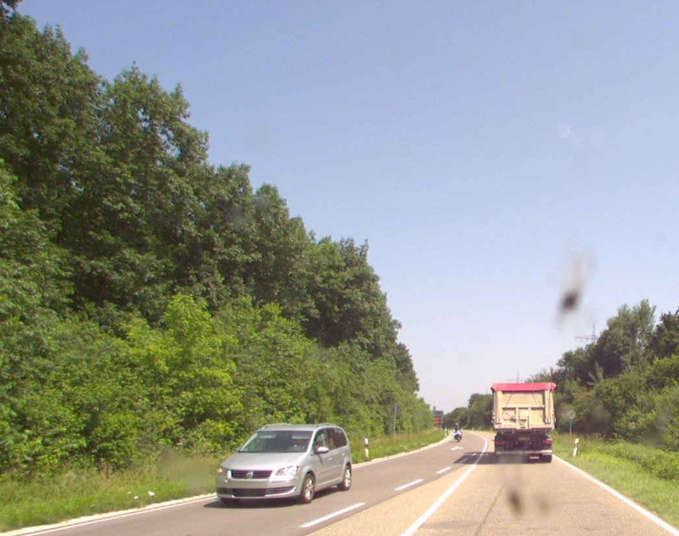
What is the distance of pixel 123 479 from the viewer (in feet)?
57.1

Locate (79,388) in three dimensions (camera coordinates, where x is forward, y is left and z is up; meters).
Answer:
(23.75, 8.08, -4.11)

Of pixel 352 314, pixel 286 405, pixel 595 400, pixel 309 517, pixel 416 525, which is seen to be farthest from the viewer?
pixel 352 314

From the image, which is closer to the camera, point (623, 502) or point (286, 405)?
point (623, 502)

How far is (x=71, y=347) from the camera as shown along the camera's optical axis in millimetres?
23162

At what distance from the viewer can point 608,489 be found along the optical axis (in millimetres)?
13611

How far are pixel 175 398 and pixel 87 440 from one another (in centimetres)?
684

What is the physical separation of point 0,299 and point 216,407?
8474 mm

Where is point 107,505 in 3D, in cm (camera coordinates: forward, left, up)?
(1354, 438, -462)

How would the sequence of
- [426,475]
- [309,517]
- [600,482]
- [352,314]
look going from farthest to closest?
[352,314] > [426,475] > [600,482] > [309,517]

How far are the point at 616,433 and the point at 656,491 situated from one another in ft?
94.5

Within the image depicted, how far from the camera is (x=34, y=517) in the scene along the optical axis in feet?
40.0

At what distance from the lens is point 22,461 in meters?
17.3

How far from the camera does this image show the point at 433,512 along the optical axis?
1096cm

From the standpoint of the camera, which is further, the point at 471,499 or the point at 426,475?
the point at 426,475

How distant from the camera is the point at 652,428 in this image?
29.1 meters

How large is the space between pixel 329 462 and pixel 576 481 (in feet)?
23.3

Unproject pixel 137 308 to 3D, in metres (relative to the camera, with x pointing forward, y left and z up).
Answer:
(39.07, 10.15, -2.47)

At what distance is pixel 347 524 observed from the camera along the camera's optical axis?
32.9 ft

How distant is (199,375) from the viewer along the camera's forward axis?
2549 centimetres

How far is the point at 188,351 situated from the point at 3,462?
940cm

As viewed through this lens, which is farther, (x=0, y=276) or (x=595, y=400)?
(x=595, y=400)

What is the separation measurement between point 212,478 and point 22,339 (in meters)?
5.84
